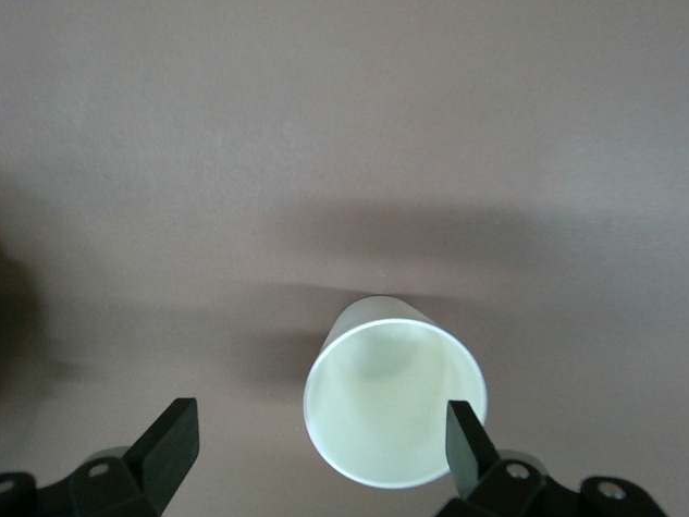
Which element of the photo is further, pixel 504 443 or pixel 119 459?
pixel 504 443

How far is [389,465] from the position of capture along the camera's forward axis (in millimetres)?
188

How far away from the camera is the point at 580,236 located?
24.7cm

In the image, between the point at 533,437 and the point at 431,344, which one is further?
the point at 533,437

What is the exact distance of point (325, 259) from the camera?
0.248m

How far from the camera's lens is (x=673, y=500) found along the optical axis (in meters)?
0.274

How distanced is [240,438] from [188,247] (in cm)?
12.4

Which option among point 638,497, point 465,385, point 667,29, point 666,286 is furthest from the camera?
point 666,286

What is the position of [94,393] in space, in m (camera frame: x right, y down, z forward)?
(-0.155, 0.084, 0.259)

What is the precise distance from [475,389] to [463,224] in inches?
3.95

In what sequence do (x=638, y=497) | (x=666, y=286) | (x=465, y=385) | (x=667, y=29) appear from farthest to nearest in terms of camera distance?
(x=666, y=286) > (x=667, y=29) > (x=465, y=385) > (x=638, y=497)

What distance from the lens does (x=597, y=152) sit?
9.42 inches

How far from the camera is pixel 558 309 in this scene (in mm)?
253

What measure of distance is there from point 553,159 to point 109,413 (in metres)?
0.308

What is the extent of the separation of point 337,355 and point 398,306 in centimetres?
5.9

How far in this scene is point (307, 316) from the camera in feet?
0.829

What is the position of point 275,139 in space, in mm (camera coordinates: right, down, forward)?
(-38, -66, 237)

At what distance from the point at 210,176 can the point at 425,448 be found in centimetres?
18.2

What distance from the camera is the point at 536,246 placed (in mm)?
247

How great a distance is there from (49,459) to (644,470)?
1.261ft

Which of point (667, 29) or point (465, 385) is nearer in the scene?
point (465, 385)

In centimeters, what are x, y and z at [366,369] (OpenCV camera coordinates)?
(1.3, 6.7, 25.5)

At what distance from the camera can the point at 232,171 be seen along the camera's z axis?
0.785 ft
